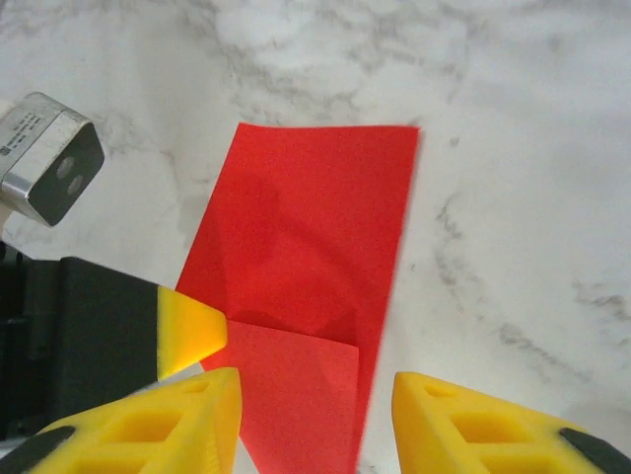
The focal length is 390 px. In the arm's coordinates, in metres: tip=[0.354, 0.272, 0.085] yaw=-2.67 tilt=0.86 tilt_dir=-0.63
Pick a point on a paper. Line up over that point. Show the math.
Paper: pixel (306, 237)
Spot straight below the gripper: (401, 380)
Offset right in the picture ≈ -0.042 m
Offset up in the picture ≈ 0.065 m
Picture right, in the arm's axes = (cos(yaw), sin(yaw)) = (cos(-2.67), sin(-2.67)) = (-0.891, -0.454)
Picture up, in the arm's axes = (-sin(yaw), cos(yaw)) = (0.454, -0.891)
Move = offset right × picture right + offset up × picture up = -0.042 × (-0.891, -0.454) + 0.065 × (0.454, -0.891) = (0.067, -0.039) m
Goal = tip + move = (0.354, 0.272) + (0.067, -0.039) = (0.421, 0.233) m
Distance to move = √(0.067² + (-0.039)²) = 0.078 m
Lined up to begin with (within 0.02 m)? 0.078 ≥ 0.02, so no
